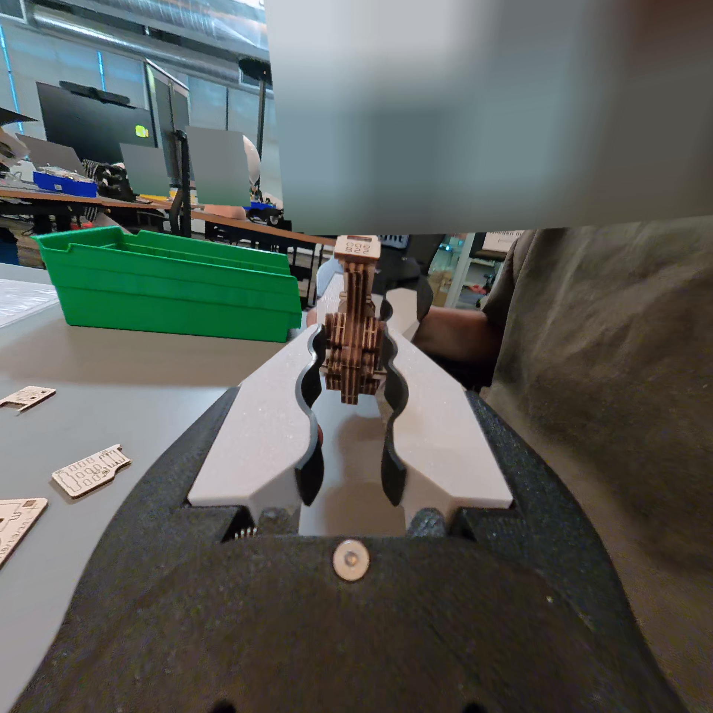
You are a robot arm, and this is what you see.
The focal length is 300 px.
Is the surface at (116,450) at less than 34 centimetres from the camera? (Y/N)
Y.
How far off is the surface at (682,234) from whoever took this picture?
16.6 centimetres.
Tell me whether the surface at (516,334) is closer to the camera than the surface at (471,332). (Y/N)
Y.
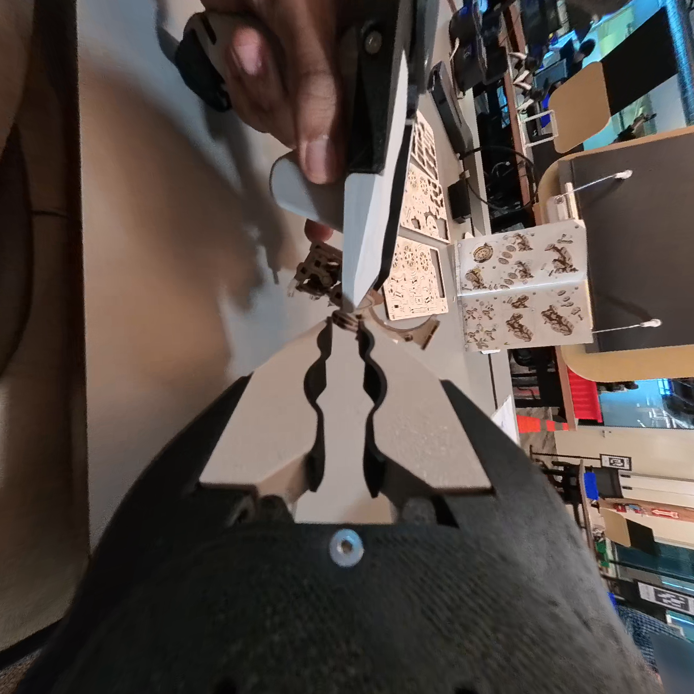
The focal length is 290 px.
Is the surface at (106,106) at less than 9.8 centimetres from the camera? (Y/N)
N.
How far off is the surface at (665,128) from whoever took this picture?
397.4 centimetres.
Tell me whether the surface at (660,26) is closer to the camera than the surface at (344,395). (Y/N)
N.
